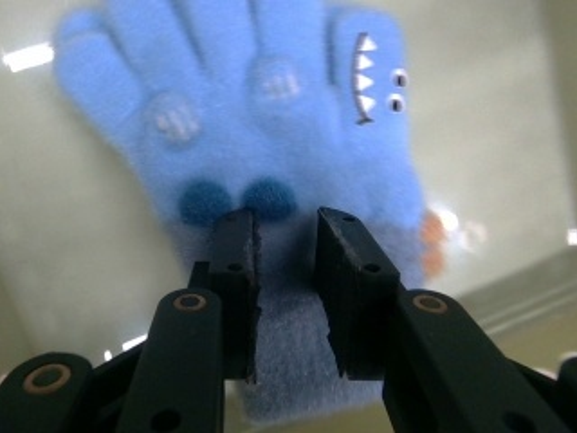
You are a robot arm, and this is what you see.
| camera range to the spot at pixel (296, 219) | 94 mm |
| camera range to the spot at pixel (229, 309) | 70 mm |
| camera range to the spot at pixel (383, 233) | 96 mm |
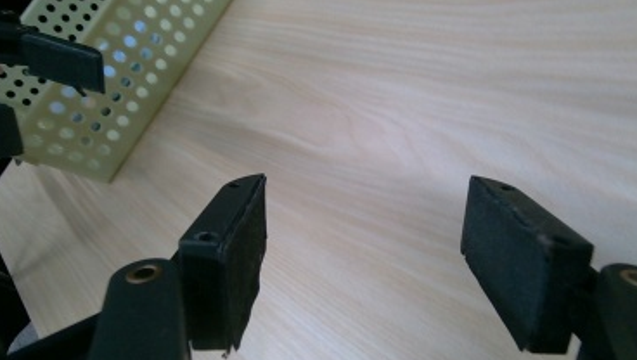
| camera range to the spot at pixel (506, 338) | 145 mm |
| camera range to the spot at pixel (302, 163) | 234 mm |
| camera range to the spot at pixel (205, 199) | 269 mm |
